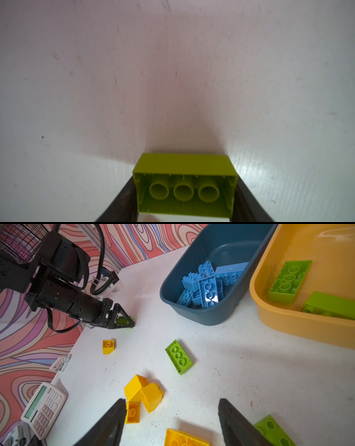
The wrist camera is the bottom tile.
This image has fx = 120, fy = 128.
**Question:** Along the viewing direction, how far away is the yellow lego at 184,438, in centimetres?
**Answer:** 17.3

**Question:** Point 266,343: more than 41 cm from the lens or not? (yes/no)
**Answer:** no

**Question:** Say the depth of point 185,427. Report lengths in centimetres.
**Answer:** 19.5

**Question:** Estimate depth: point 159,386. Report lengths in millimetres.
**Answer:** 251

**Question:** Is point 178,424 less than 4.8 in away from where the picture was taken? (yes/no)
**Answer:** no

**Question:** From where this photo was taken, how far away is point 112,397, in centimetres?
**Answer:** 30.4

